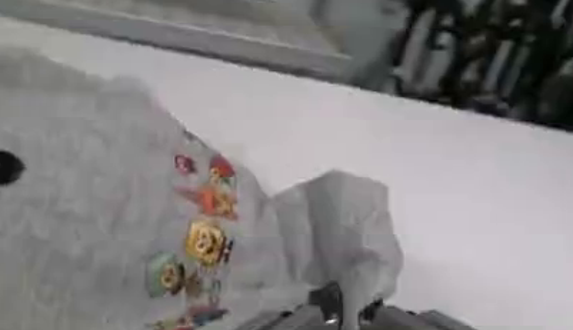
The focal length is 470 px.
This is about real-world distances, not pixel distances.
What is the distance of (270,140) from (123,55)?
0.661ft

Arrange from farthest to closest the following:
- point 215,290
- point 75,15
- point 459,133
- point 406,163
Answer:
point 75,15 → point 459,133 → point 406,163 → point 215,290

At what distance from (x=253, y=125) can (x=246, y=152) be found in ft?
0.186

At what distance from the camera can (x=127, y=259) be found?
23.2 cm

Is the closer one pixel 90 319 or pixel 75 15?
pixel 90 319

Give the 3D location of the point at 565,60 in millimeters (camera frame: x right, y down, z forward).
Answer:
(812, -304, 1331)

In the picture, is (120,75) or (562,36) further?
(562,36)

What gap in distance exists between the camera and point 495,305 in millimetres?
275

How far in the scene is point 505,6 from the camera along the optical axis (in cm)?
109.4

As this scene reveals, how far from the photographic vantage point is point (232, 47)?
0.896 meters

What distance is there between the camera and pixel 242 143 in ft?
1.264

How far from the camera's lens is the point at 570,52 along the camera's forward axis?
4.316ft

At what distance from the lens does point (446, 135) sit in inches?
20.55

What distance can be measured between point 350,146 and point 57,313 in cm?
28.8

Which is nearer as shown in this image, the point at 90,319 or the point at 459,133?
the point at 90,319

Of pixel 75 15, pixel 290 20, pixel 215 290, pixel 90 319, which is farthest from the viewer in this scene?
pixel 290 20

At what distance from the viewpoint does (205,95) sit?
0.453 metres

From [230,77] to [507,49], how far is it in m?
0.951

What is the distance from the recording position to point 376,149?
43.8 cm

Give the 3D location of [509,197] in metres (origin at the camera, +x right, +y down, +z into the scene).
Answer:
(0.204, 0.030, 0.417)

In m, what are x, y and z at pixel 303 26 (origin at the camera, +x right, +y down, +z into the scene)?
(0.041, -0.315, 1.088)

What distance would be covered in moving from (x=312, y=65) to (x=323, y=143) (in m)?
0.524

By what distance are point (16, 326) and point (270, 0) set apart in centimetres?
113.7
